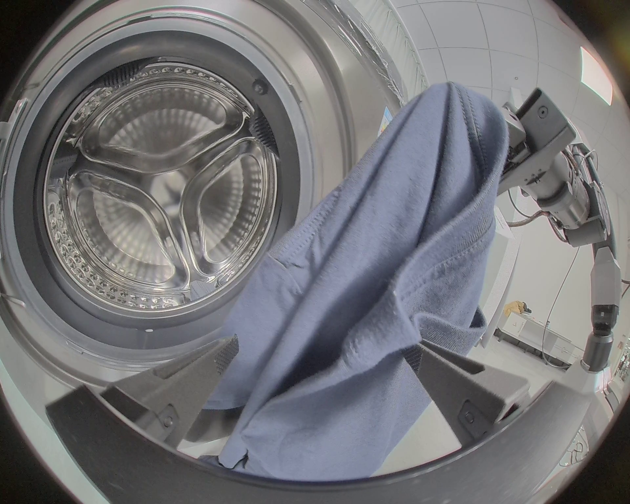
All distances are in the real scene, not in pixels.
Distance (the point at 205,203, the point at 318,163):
311 mm
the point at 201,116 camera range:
274 mm
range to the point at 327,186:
207 mm
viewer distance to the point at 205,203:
350 mm
